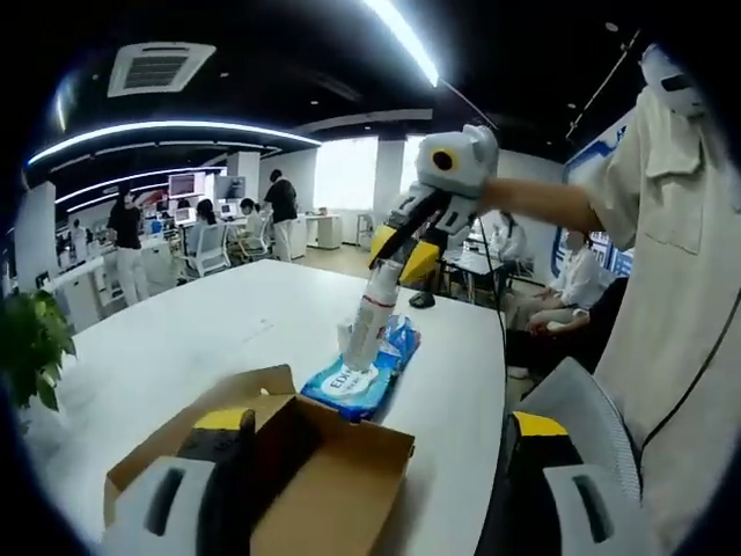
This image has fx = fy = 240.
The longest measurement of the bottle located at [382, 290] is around eleven centimetres.
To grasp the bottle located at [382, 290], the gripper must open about three centimetres.
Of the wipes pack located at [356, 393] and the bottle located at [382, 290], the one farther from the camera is the wipes pack.
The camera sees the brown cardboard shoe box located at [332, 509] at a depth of twenty centimetres.
